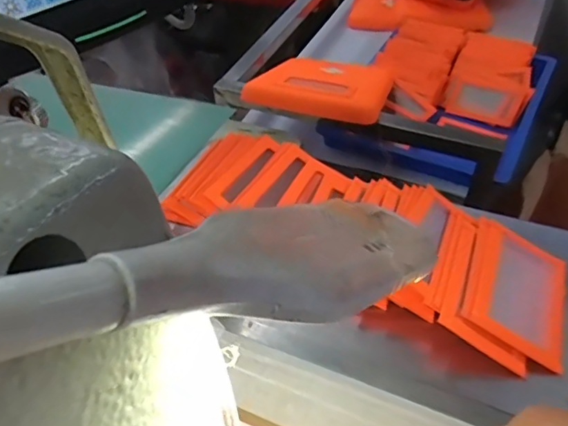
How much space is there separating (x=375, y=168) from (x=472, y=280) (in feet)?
1.377

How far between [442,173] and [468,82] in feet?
0.649

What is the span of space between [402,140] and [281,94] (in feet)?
0.552

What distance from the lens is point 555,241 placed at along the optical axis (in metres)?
0.412

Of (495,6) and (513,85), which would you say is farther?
(495,6)

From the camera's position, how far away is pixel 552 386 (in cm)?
32.6

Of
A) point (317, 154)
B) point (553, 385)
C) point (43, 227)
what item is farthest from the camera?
point (317, 154)

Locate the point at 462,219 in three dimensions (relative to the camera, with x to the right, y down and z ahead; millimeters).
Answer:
(139, 5, 405)

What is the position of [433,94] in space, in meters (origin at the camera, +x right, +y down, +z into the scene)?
(0.234, -0.186, 0.820)

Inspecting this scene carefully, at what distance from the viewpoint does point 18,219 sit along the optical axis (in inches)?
2.33

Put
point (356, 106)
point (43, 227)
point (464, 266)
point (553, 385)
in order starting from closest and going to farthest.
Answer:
point (43, 227) → point (553, 385) → point (464, 266) → point (356, 106)

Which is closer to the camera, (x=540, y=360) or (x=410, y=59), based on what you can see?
(x=540, y=360)

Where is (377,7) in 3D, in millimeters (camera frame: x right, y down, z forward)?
(198, -437, 1101)

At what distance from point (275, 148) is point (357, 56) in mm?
668

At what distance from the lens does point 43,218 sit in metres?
0.061

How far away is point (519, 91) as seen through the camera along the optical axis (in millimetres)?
802

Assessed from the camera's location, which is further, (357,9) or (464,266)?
(357,9)

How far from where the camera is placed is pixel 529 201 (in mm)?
862

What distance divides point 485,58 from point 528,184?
0.718 ft

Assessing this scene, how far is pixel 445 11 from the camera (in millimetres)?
1013

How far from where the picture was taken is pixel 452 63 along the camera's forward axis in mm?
832

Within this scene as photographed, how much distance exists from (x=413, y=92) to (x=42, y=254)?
0.823 m

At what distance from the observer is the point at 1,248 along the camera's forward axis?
0.185 feet
